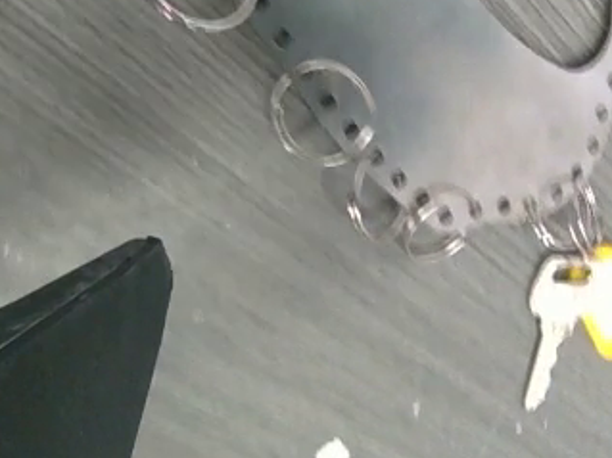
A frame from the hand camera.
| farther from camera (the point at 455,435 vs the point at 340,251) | The point at 455,435 |
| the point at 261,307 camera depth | 21.1 cm |
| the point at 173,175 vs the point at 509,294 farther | The point at 509,294 |
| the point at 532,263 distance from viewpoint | 24.4 cm |
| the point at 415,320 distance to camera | 23.3 cm |
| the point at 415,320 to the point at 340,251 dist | 3.5 cm |
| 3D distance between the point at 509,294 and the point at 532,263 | 1.2 cm |
